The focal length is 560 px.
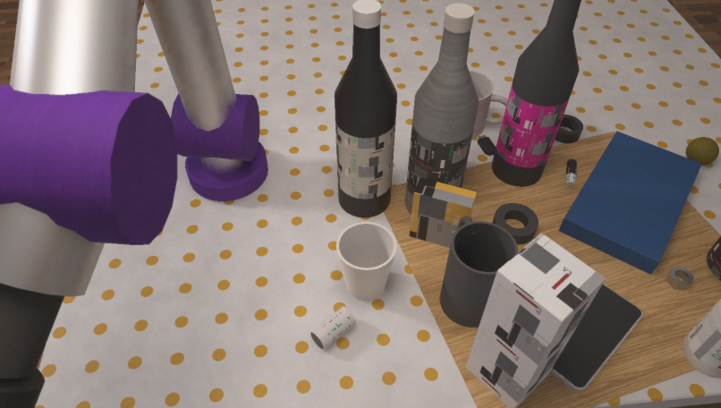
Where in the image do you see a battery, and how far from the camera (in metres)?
[333,327], 0.646 metres

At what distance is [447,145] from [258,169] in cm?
28.5

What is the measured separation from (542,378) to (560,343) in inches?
3.99

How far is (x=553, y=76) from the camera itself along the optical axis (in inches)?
26.89

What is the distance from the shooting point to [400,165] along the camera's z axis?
0.857 m

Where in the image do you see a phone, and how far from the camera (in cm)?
(596, 338), 65.6 cm

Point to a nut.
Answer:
[681, 274]

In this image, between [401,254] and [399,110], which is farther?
[399,110]

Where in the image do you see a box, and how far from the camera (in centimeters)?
(530,318), 49.2 centimeters

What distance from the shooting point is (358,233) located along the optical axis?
68.1 cm

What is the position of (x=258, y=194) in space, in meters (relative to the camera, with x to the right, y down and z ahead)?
(-0.149, -0.014, 0.816)

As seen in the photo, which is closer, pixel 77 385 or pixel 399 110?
pixel 77 385

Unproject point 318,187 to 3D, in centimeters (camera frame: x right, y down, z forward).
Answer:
(-6.3, -2.5, 82.6)

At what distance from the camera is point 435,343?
66.1 cm

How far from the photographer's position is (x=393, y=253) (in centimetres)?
64.4

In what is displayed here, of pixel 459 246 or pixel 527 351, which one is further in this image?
pixel 459 246

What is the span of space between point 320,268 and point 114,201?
0.455 meters

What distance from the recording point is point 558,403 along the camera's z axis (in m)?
0.614

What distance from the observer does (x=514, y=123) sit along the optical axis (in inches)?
29.71

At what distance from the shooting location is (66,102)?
30.1cm

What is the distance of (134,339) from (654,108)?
878 millimetres
